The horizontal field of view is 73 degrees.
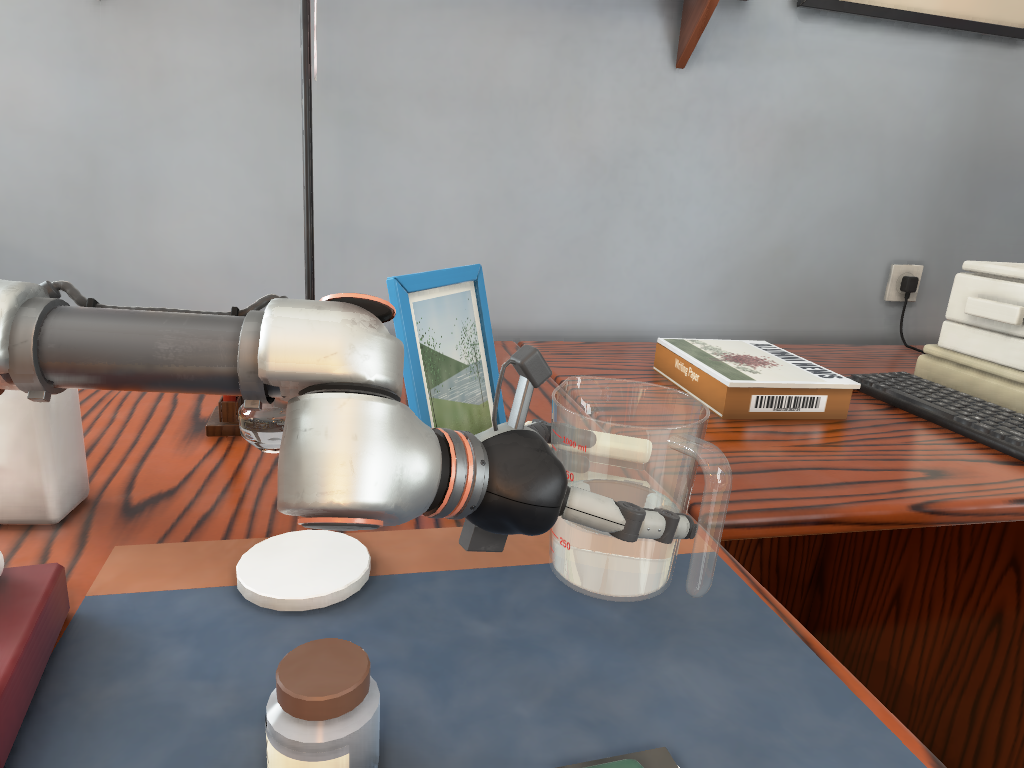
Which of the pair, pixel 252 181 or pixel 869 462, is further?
pixel 252 181

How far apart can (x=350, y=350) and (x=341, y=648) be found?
0.538 ft

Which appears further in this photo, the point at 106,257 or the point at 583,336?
the point at 583,336

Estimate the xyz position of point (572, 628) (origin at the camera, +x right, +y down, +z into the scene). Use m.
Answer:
(0.043, 0.175, 0.492)

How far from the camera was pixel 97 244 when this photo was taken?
1172 millimetres

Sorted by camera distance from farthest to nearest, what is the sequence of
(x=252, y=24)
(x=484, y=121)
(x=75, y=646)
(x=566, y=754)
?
(x=484, y=121) → (x=252, y=24) → (x=75, y=646) → (x=566, y=754)

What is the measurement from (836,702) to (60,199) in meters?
1.291

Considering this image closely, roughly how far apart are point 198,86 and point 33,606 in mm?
987

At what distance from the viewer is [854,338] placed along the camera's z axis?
1.592 meters

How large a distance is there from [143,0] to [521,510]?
1.109 m

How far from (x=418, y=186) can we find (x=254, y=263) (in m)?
0.328

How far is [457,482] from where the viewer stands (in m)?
0.433

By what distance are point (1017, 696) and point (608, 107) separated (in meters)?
1.289

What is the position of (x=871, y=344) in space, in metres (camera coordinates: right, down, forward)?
(0.841, -0.092, 1.608)

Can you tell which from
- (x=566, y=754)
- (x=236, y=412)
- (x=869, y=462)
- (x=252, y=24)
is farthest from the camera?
(x=252, y=24)

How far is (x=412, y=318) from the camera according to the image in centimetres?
67.3

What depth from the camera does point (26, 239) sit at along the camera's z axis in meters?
1.146

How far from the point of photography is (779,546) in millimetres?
1656

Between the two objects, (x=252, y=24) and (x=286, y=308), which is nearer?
(x=286, y=308)

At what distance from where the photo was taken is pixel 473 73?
48.55 inches

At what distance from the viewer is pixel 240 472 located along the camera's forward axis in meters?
0.704

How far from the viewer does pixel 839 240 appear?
1507mm

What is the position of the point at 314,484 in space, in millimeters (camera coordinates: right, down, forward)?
(-109, 56, 381)
